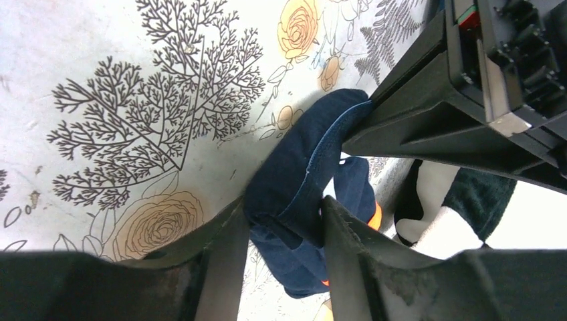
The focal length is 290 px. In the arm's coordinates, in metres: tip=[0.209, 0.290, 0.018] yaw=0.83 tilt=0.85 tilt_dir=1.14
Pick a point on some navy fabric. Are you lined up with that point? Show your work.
Navy fabric: pixel (296, 172)
Spot straight below the gripper: (284, 199)
Error right in the picture ≈ 0.004 m
Error up in the picture ≈ 0.018 m
Picture right, in the arm's axes = (cos(yaw), sin(yaw)) = (cos(0.83), sin(0.83)) = (0.675, 0.738)
Picture up, in the arm's axes = (-sin(yaw), cos(yaw)) = (-0.738, 0.675)
Move = error right × picture right + error up × picture up = 0.004 × (0.675, 0.738) + 0.018 × (-0.738, 0.675) = (-0.011, 0.015) m
Target = tip + move = (0.209, 0.290) + (-0.011, 0.015) = (0.198, 0.305) m
Length of the move = √((-0.011)² + 0.015²) = 0.019 m
Lined up (within 0.02 m)? 0.019 < 0.02, so yes
